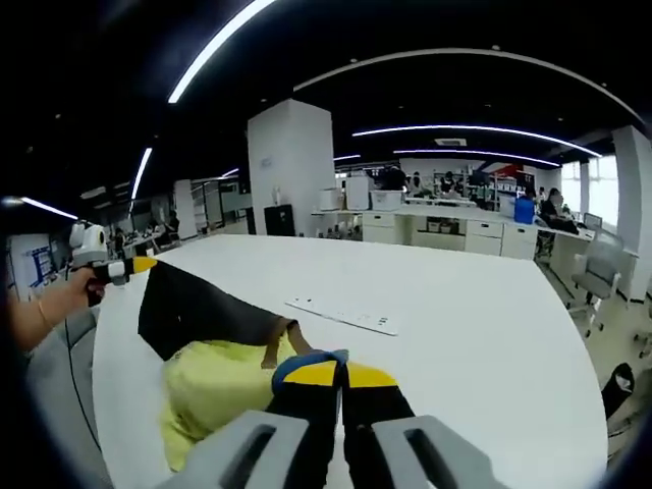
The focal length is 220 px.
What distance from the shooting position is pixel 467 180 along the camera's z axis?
4408 millimetres

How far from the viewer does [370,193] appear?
2319 millimetres

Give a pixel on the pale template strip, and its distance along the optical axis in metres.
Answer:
(341, 317), 0.449 metres

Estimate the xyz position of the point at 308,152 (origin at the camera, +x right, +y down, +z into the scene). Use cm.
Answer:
(-39.9, -156.6, 274.9)

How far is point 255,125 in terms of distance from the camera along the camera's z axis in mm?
2715

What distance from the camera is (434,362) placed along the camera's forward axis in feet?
0.976

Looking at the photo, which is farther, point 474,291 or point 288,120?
point 288,120

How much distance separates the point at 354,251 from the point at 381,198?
1574mm

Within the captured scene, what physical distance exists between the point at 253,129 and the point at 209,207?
11.109 ft

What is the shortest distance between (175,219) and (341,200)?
4.544m

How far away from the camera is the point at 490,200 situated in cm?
385.4

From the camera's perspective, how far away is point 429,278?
1.922 ft

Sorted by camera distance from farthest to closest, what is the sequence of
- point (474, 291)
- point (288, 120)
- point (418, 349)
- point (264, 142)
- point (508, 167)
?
point (508, 167), point (264, 142), point (288, 120), point (474, 291), point (418, 349)

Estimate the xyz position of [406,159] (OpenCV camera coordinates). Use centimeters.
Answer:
(195.9, -286.5, 525.3)

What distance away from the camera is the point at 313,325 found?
0.432m

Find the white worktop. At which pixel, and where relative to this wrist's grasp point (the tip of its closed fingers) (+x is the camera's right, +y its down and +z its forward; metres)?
(479, 336), offset (0.261, 0.086, 0.199)

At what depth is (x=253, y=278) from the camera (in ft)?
2.285

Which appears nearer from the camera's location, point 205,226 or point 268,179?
point 268,179

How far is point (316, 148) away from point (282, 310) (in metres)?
2.976
